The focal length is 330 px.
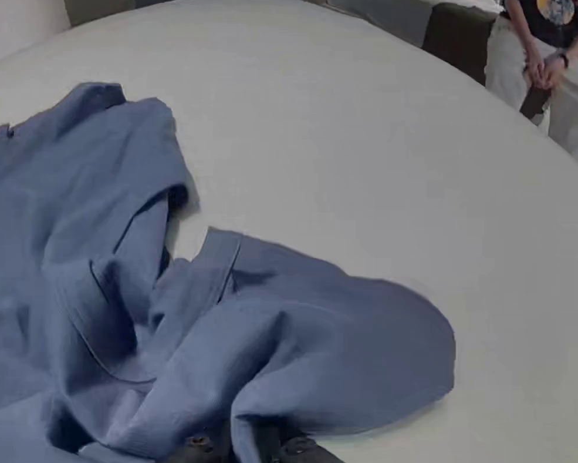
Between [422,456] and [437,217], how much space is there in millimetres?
150

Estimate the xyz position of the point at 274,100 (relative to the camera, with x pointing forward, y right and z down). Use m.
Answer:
(0.320, -0.012, -0.131)

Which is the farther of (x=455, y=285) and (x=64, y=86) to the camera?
(x=64, y=86)

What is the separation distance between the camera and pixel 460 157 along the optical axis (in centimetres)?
26.8

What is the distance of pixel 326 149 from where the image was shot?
26.0 centimetres

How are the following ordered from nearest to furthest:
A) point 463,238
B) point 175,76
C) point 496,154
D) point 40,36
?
point 463,238, point 496,154, point 175,76, point 40,36

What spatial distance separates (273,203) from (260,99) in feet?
0.519

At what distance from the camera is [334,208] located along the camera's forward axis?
214mm

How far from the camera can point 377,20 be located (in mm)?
1831

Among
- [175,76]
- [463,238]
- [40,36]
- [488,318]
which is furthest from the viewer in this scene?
[40,36]

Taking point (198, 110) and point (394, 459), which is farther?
point (198, 110)

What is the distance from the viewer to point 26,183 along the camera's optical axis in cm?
23.0

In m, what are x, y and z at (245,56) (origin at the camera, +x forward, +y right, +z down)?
(0.426, -0.055, -0.245)

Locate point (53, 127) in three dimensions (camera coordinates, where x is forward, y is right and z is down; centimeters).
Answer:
(26.9, -23.0, -11.3)

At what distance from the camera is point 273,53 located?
1.415 ft

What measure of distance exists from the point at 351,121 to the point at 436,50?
1569mm

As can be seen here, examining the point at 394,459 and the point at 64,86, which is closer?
the point at 394,459

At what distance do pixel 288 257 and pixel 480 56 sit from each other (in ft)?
5.065

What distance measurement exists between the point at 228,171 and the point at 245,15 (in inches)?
24.18

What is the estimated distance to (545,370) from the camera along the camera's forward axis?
0.470ft

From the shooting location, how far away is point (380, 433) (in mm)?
119

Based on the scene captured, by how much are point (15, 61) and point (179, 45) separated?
69.2 cm

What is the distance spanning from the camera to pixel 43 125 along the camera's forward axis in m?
0.269
